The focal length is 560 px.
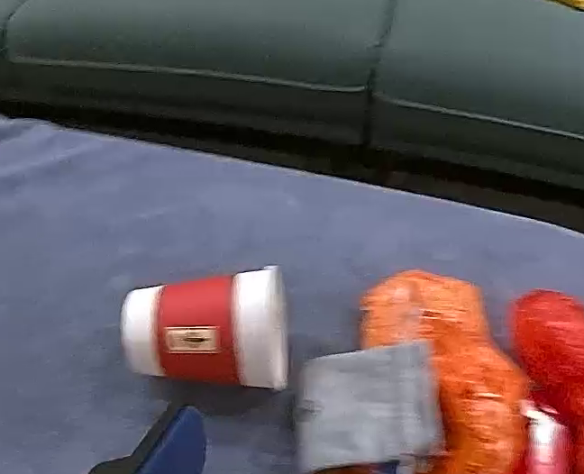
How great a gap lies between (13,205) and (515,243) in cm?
42.8

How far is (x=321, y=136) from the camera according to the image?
38.51 inches

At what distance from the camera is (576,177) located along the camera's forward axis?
0.882 m

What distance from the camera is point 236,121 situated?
0.966 m

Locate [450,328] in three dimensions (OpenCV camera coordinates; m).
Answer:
(0.092, 0.054, 0.314)

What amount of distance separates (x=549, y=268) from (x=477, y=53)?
529 millimetres

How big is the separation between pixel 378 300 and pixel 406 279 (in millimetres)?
26

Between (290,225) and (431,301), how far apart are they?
13.7 centimetres

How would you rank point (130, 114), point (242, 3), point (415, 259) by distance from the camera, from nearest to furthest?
point (415, 259) < point (242, 3) < point (130, 114)

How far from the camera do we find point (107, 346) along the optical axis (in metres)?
0.348

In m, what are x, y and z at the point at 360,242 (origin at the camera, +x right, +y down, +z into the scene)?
(0.053, 0.004, 0.424)

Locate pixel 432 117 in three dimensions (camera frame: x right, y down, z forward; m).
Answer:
(0.221, -0.194, 0.858)

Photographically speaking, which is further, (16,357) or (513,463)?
(16,357)

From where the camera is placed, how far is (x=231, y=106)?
930 mm

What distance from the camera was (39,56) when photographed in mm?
923

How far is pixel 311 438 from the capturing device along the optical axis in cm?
27.0

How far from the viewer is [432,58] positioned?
82.7 cm

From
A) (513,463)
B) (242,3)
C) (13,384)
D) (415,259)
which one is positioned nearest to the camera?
(513,463)

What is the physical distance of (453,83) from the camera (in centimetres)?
82.1

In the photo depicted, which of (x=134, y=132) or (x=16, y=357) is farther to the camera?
(x=134, y=132)

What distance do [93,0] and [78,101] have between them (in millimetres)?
189

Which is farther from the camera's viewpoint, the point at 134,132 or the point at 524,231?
the point at 134,132

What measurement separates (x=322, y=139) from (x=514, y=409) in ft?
2.531
